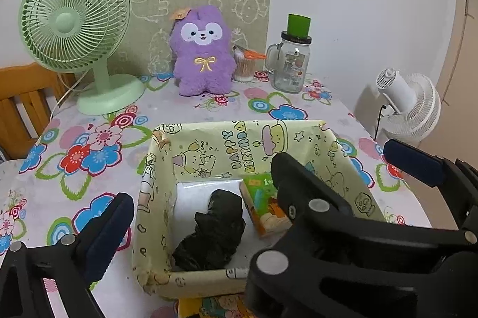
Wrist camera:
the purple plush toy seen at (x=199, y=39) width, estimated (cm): 12
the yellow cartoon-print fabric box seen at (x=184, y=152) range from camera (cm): 23
